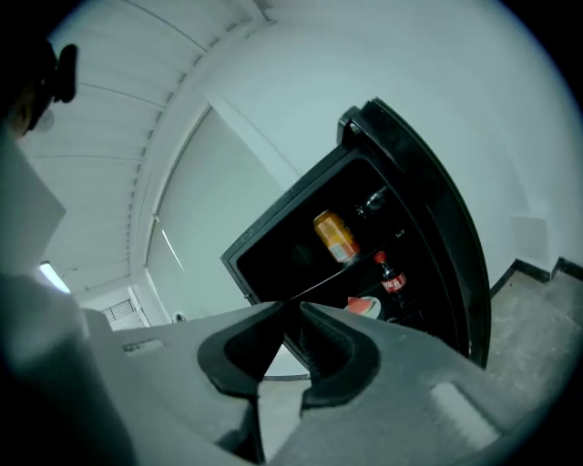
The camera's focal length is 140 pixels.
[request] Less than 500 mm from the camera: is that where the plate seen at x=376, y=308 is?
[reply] Yes
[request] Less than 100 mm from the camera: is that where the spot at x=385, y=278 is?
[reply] No
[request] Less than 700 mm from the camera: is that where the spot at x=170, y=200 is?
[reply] No
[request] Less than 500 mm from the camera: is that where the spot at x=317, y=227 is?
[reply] Yes
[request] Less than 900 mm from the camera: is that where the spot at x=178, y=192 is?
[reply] No
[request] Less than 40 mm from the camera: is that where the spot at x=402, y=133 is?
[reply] No
